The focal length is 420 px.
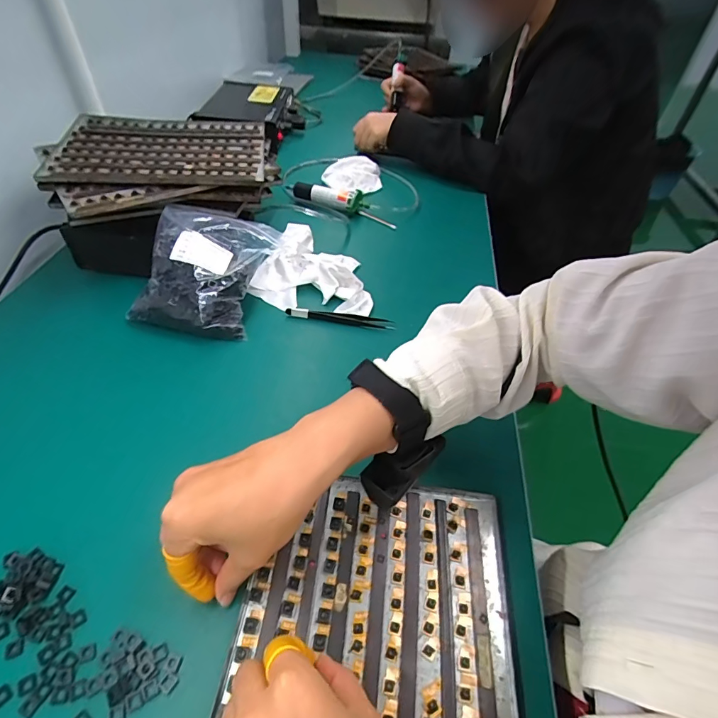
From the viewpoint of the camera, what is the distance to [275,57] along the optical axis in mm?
1355

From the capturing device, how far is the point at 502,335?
298 millimetres

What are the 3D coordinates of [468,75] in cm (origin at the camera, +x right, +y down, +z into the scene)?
(26.6, -68.7, 101.1)

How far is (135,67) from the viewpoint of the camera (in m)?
1.454

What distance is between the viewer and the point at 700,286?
225 millimetres

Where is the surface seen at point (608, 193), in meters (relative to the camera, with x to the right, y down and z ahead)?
(0.558, -0.370, 0.932)

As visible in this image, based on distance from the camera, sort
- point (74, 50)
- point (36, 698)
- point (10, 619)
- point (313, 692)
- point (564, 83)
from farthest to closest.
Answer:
point (564, 83) → point (74, 50) → point (10, 619) → point (36, 698) → point (313, 692)

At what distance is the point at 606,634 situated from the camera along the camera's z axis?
0.206m

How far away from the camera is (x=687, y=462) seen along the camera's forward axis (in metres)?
0.251

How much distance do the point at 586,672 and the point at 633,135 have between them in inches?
39.80

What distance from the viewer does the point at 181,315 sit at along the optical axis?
1.475 ft

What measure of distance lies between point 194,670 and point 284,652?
0.312 feet

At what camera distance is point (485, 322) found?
290 mm

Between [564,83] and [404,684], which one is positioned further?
[564,83]

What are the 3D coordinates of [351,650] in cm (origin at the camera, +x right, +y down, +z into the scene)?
(-0.5, 19.0, 27.2)

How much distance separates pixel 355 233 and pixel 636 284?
1.429 feet

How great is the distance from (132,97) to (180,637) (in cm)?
185.5

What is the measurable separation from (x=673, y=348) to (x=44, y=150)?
691mm

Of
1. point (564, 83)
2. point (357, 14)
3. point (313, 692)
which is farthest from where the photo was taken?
point (357, 14)

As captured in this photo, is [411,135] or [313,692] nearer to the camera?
[313,692]

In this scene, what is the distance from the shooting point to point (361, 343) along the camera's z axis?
46.8 centimetres

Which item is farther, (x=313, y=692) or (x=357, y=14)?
(x=357, y=14)

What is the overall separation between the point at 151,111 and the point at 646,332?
1875 millimetres
